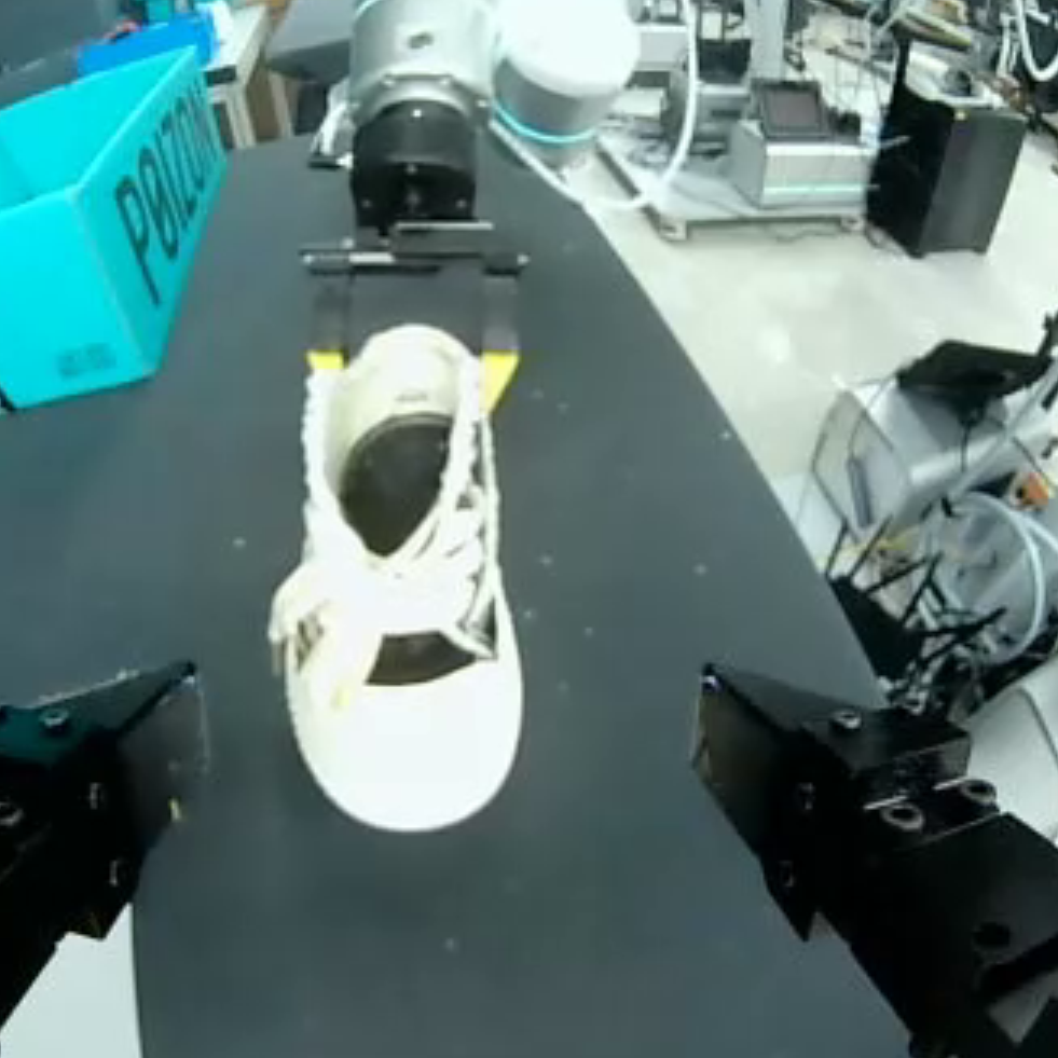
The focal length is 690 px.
Judging by the image, how wide do you think the shoe is, in metres?
About 0.085 meters.
